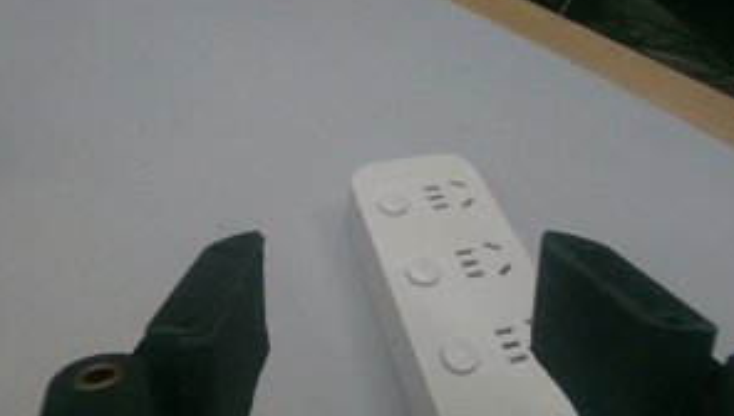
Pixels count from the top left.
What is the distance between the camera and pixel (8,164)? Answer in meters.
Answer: Estimated at 0.297m.
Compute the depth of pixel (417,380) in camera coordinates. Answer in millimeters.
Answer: I'd estimate 206mm.
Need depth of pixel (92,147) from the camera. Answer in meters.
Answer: It's roughly 0.314m from the lens.
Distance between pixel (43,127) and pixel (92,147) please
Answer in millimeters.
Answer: They're about 39mm apart.
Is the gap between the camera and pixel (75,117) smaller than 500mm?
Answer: Yes.
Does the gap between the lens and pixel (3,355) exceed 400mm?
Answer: No.
